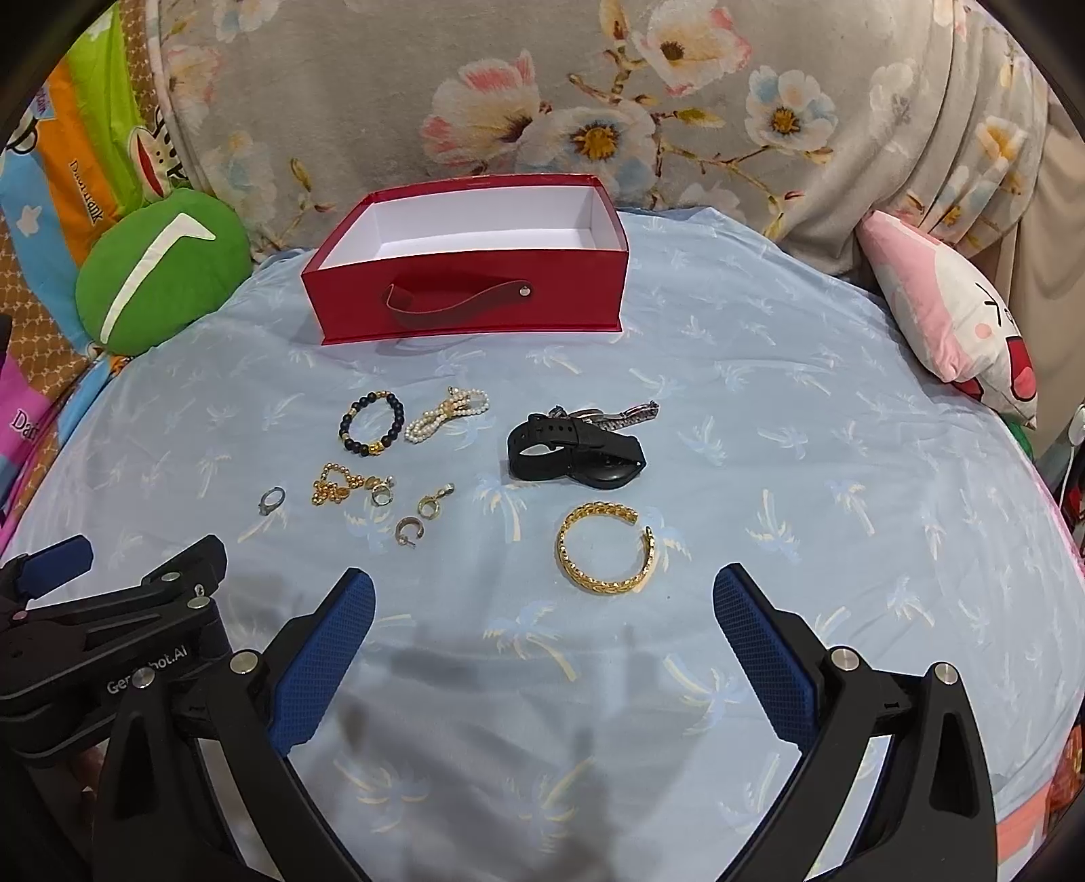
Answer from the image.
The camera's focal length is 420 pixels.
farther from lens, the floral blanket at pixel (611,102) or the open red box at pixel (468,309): The floral blanket
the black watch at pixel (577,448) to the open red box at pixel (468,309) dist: 19.1 cm
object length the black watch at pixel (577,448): 9.2 cm
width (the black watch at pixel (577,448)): 3.9 cm
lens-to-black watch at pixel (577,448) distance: 26.0 cm
